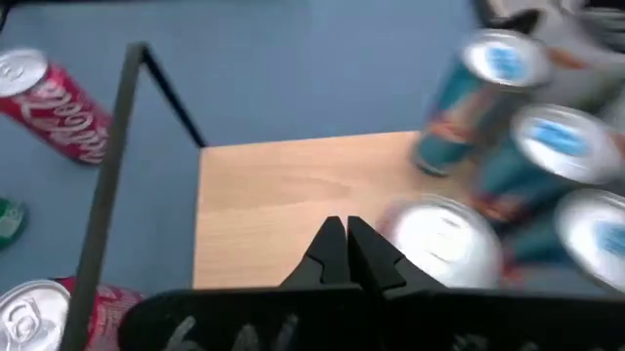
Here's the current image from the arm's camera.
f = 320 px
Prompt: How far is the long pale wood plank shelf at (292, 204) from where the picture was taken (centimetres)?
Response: 30.4 centimetres, roughly.

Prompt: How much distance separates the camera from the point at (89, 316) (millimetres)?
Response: 133 millimetres or so.

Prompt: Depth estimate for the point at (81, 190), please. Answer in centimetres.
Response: The camera is 35.4 centimetres from the point at (81, 190).

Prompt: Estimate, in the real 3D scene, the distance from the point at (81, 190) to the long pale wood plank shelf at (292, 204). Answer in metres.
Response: Roughly 0.247 metres.

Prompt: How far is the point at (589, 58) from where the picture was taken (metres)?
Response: It's roughly 0.198 metres from the lens.

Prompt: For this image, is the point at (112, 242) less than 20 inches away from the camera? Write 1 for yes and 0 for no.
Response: 1

